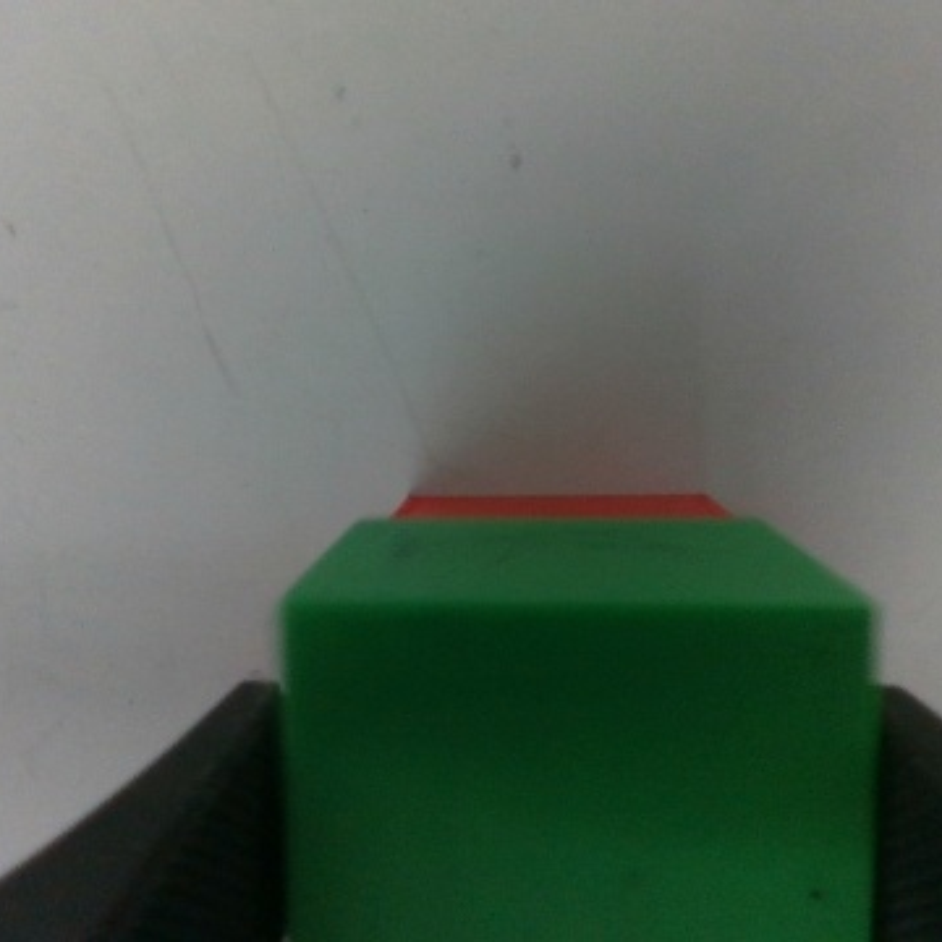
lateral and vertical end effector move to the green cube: 0.2 cm right / 1.8 cm up
